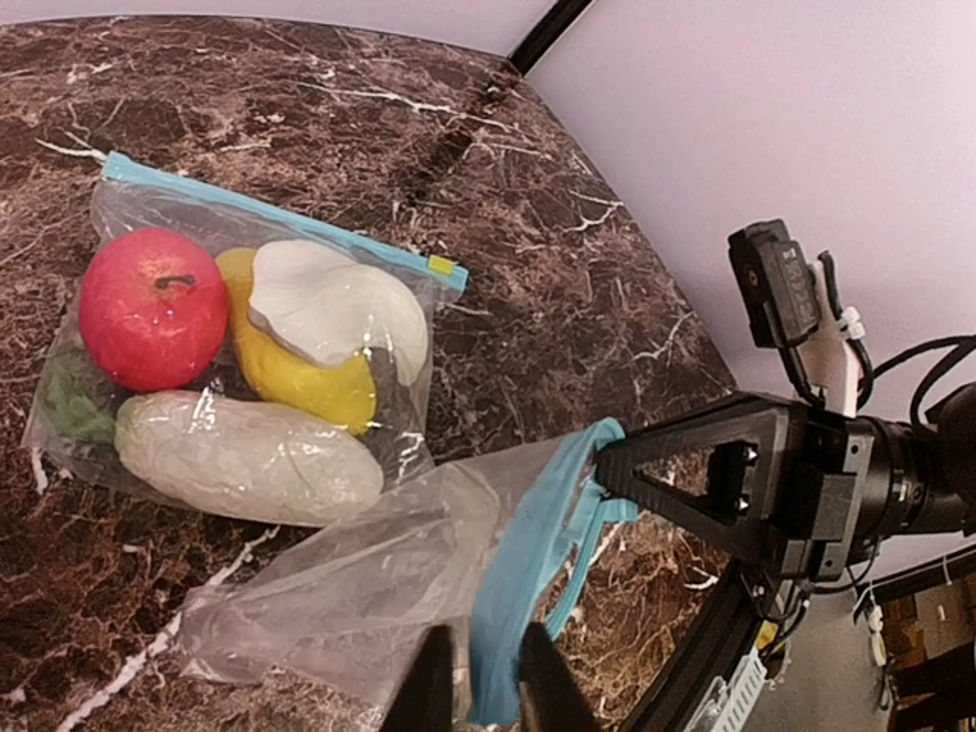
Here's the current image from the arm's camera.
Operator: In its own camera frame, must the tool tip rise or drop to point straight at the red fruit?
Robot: up
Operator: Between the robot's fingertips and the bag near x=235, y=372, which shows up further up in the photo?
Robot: the bag near x=235, y=372
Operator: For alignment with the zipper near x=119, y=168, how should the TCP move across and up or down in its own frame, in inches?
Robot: left: 8.0 inches / up: 3.7 inches
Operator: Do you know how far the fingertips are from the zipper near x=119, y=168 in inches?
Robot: 11.6 inches
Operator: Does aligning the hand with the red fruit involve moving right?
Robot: nope
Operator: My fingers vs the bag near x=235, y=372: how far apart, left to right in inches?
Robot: left: 5.2 inches
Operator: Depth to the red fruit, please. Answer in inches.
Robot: 7.7 inches
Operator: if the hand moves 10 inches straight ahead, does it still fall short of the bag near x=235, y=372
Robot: nope
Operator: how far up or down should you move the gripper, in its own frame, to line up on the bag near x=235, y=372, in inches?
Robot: down: 0.9 inches
